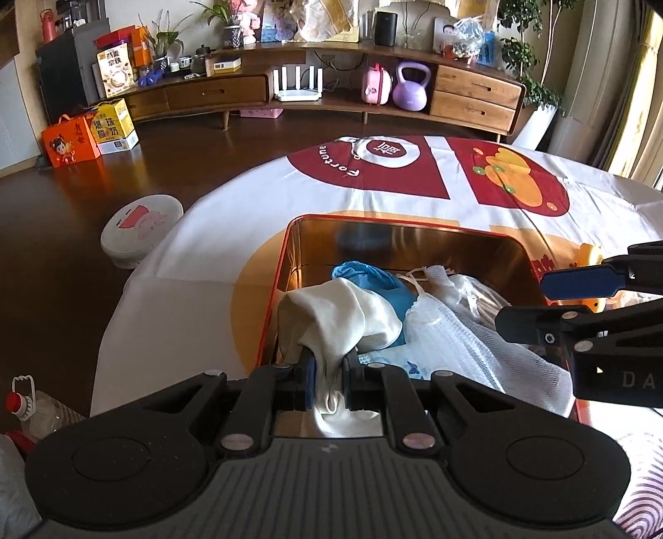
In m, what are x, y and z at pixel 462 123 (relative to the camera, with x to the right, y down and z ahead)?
(0.723, -0.826, 1.421)

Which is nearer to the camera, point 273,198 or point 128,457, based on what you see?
point 128,457

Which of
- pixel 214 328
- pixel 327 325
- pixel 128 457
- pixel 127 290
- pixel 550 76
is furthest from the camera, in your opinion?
pixel 550 76

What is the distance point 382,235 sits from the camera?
9.23 inches

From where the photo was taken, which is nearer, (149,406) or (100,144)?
(149,406)

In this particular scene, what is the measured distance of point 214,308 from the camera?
0.238 m

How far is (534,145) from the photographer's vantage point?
4.860ft

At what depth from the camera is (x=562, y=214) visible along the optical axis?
357mm

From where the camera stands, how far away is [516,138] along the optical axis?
145.4cm

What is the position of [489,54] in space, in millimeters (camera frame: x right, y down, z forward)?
(945, -1306, 1289)

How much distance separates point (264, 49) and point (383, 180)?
139.6 centimetres

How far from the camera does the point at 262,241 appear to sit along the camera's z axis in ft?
0.951

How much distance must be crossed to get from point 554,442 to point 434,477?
0.030m

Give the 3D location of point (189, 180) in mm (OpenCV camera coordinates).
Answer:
(-621, -428, 1248)

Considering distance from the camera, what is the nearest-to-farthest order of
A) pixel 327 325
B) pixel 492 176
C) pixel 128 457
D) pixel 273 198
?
1. pixel 128 457
2. pixel 327 325
3. pixel 273 198
4. pixel 492 176

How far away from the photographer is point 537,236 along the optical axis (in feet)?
1.032

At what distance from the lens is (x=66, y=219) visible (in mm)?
1111

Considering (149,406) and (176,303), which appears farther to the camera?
(176,303)

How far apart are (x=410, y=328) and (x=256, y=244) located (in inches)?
6.79

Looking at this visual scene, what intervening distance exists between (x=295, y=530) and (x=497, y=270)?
250mm

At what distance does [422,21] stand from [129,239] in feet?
5.980

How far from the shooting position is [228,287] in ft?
0.830

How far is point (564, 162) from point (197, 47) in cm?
194.2
